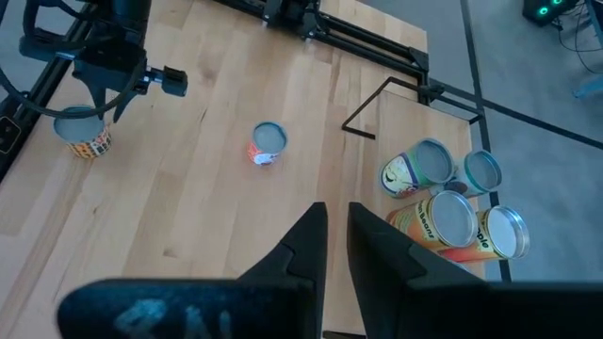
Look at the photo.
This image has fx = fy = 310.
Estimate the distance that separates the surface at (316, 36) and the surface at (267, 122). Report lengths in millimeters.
I'd say 320 mm.
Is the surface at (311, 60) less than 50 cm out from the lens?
Nope
